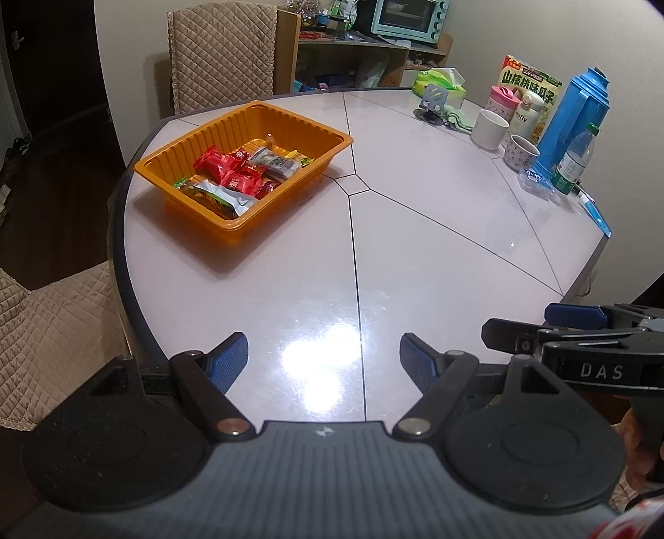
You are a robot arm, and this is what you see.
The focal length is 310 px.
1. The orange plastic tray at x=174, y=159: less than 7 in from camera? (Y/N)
N
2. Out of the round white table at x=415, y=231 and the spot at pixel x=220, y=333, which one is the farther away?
The round white table at x=415, y=231
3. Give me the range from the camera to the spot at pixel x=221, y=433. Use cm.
Roughly 5.6 cm
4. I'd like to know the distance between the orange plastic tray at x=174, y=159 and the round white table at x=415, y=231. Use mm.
Roughly 387 mm
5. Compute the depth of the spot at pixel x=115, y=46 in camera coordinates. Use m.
Roughly 0.842 m
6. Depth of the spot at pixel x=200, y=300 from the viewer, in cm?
Roughly 33.8 cm
